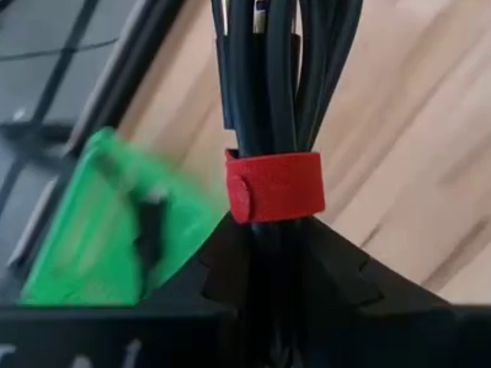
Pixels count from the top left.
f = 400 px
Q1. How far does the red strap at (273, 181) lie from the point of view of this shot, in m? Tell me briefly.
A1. The z-distance from the camera to the red strap at (273, 181) is 0.083 meters.

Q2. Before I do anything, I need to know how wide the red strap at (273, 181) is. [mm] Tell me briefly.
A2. Edge to edge, the red strap at (273, 181) spans 14 millimeters.

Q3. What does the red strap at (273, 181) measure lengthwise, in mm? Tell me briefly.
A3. The estimated length of the red strap at (273, 181) is 21 millimeters.

